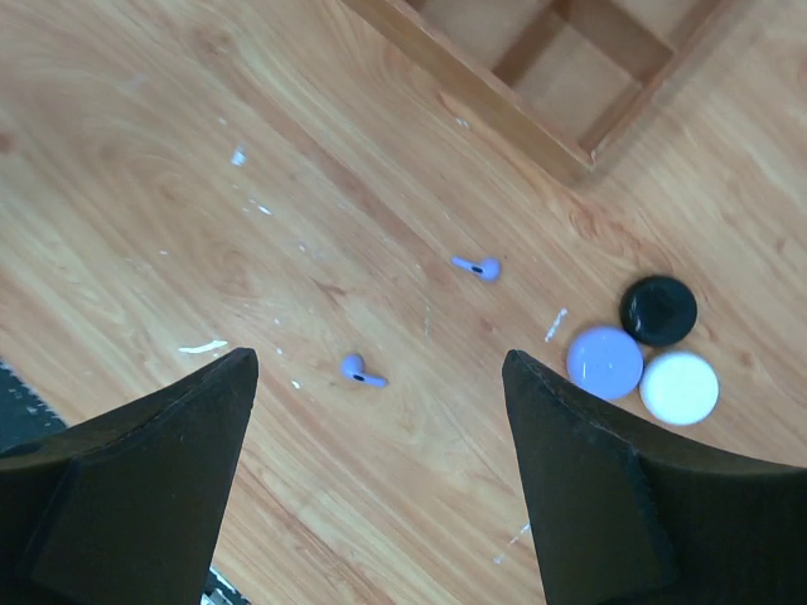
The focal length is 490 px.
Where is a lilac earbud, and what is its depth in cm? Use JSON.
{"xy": [351, 364], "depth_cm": 33.9}
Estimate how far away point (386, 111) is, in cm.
34.4
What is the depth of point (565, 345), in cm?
34.2
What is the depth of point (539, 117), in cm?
29.3
